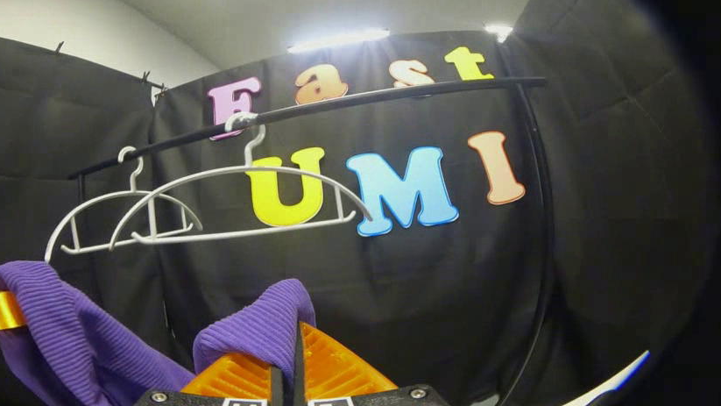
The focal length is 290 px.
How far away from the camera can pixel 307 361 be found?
98 mm

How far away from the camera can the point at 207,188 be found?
0.990m

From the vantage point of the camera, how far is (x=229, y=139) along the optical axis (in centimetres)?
104.9

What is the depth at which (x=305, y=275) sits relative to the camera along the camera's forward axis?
852mm

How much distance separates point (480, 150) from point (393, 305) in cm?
64.6

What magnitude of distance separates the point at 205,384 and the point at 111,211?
1098mm

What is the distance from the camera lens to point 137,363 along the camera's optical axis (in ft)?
0.315

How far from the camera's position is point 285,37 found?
2285 millimetres

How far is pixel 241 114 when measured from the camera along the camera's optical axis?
35.1cm

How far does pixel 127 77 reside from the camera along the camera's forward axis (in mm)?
913

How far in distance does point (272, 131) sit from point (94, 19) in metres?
1.813

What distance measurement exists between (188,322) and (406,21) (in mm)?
3128

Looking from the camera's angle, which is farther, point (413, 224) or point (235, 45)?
point (235, 45)

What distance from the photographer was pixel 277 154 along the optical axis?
101.0 centimetres

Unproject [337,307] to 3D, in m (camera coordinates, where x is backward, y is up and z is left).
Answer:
(-0.815, -0.364, 0.055)

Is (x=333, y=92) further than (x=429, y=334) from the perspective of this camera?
Yes

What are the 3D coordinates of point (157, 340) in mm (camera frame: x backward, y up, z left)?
(-723, -609, 705)

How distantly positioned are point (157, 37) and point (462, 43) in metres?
2.375

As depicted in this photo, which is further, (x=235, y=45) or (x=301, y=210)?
(x=235, y=45)

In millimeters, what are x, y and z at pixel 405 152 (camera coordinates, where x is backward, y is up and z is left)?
(-956, 195, -161)

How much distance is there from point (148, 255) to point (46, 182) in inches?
20.63
